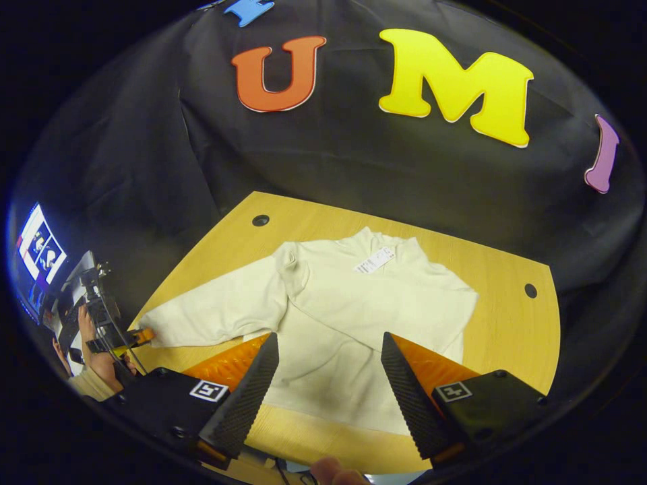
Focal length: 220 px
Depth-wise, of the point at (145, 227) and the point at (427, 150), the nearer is the point at (427, 150).
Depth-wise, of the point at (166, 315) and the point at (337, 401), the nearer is the point at (337, 401).
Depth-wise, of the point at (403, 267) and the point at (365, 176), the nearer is the point at (403, 267).
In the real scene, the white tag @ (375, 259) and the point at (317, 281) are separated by 157 millimetres, point to point.
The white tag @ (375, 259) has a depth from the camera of 519 millimetres.
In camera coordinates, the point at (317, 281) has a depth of 479 millimetres.
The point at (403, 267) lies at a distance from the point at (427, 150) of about 339 millimetres.
